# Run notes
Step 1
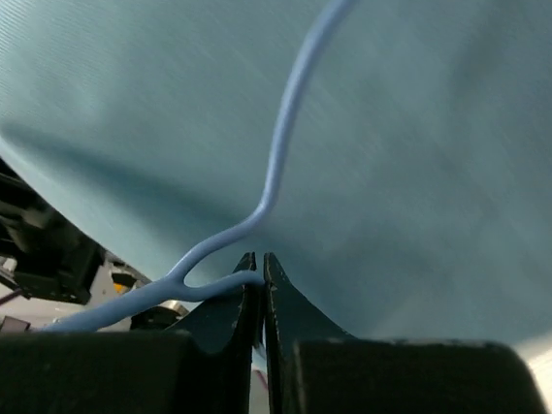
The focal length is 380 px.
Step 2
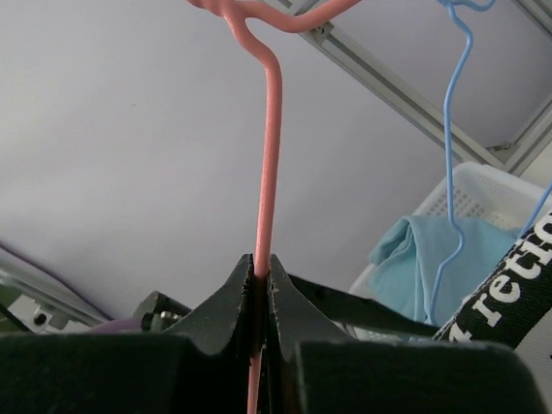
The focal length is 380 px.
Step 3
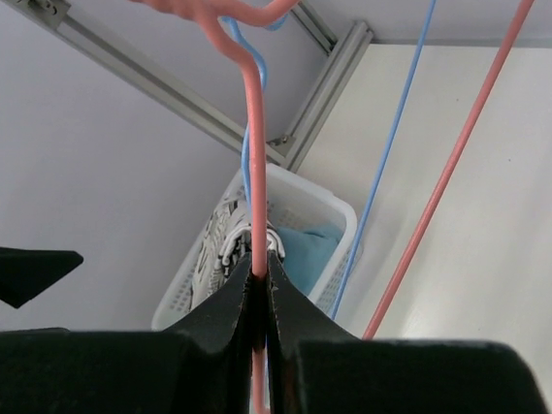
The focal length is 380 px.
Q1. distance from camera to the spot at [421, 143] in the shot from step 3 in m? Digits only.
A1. 0.571

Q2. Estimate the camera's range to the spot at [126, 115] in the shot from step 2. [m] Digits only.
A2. 0.701

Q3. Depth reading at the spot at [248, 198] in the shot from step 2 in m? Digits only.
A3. 0.775

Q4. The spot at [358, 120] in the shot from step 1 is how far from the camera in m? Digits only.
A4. 0.171

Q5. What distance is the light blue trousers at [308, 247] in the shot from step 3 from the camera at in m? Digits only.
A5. 0.520

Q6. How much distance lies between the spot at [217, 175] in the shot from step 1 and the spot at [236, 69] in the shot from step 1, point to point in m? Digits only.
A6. 0.047

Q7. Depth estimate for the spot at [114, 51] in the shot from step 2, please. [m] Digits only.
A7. 0.663

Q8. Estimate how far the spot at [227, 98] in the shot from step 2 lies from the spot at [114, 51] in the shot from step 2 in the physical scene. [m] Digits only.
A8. 0.212

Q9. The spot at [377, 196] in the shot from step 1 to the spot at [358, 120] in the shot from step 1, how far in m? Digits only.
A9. 0.037

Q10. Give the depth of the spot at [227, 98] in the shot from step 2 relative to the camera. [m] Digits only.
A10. 0.705

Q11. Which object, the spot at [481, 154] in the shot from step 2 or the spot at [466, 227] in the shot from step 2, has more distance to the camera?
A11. spot at [481, 154] in the shot from step 2

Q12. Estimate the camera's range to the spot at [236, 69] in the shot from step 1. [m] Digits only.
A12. 0.160

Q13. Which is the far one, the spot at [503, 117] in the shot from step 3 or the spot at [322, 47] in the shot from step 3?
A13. spot at [322, 47] in the shot from step 3

